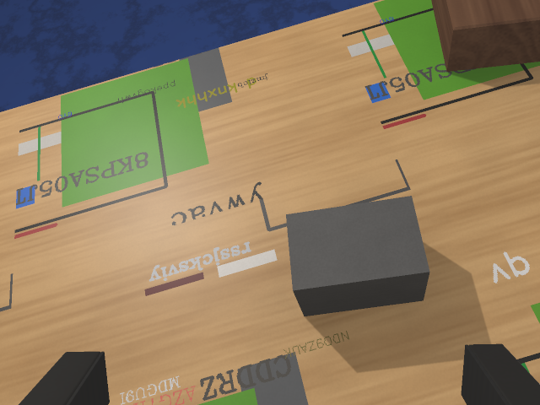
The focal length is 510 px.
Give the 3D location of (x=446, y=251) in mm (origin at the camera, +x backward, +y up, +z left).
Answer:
(-205, -20, -73)

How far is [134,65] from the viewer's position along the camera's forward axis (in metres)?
1.418

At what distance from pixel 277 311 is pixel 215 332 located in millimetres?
26

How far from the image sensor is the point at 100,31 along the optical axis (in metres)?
1.517

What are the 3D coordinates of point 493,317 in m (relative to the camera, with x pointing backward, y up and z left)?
(-0.189, -0.044, -0.085)

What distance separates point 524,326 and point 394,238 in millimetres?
61

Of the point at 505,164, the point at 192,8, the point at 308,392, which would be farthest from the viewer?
the point at 192,8

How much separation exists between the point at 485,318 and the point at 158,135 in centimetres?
17.8

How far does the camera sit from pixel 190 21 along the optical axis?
1468 mm

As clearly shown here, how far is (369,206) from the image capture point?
0.188 meters

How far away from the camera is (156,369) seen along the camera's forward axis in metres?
0.204

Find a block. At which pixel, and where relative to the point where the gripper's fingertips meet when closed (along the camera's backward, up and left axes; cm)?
[357,256], offset (-5.7, 2.2, -2.7)

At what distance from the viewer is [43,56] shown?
1.509 metres

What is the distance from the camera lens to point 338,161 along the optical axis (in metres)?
0.237

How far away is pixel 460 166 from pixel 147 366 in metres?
0.159

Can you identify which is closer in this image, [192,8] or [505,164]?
[505,164]

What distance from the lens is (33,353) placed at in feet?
0.716
